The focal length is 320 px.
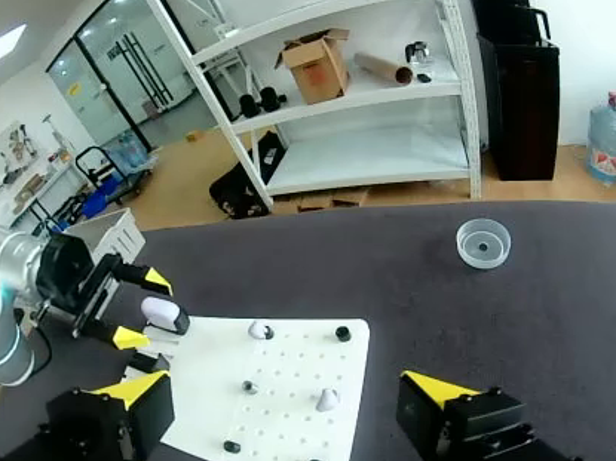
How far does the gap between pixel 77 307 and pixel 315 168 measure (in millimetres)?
1549

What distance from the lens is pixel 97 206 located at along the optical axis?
122.44 inches

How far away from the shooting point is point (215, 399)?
26.8cm

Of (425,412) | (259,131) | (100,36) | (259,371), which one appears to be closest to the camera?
(425,412)

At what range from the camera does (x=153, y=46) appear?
2930 mm

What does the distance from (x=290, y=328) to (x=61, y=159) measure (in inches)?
177.21

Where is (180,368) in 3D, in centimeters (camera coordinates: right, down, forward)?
(-14.5, 15.4, 31.1)

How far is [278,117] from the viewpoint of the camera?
4.533ft

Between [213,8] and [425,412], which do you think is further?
[213,8]

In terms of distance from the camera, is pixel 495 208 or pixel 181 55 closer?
pixel 495 208

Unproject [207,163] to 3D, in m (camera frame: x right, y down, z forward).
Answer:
(-0.959, -0.662, 2.880)

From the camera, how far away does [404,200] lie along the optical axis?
154.9 cm

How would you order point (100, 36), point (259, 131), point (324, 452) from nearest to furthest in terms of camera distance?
1. point (324, 452)
2. point (259, 131)
3. point (100, 36)

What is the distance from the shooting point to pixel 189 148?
3462 millimetres

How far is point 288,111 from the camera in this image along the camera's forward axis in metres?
1.341

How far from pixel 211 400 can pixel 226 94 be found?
334.2 cm

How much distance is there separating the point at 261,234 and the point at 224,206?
4.879ft

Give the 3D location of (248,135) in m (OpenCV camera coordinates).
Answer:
(-0.446, -0.738, 2.312)

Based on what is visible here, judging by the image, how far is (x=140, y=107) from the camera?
3.505 metres

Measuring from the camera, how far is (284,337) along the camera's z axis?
0.986 feet

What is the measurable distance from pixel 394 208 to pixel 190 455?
0.371 metres

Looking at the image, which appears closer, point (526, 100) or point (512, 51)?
point (512, 51)

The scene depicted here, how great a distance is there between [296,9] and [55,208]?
3.948 metres
